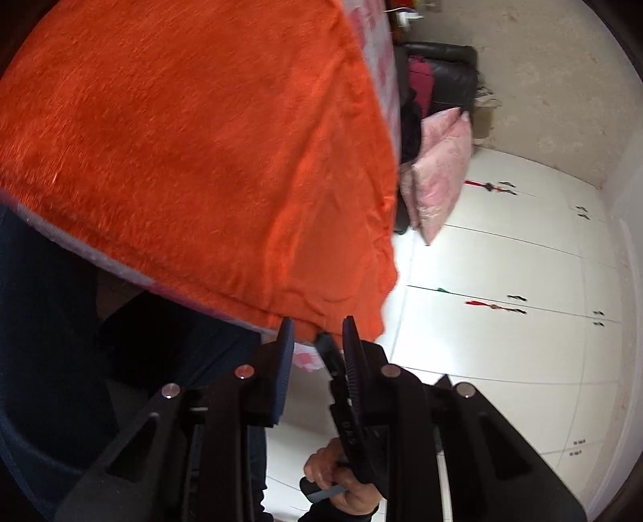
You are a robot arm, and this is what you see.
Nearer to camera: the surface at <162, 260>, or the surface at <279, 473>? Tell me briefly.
That's the surface at <162, 260>.

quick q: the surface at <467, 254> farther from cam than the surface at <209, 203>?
yep

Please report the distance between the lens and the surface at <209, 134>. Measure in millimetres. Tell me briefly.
Roughly 71 millimetres.

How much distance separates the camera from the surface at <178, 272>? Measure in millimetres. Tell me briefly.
About 71 millimetres from the camera.

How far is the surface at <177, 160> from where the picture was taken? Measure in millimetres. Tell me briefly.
Estimated at 63 millimetres.

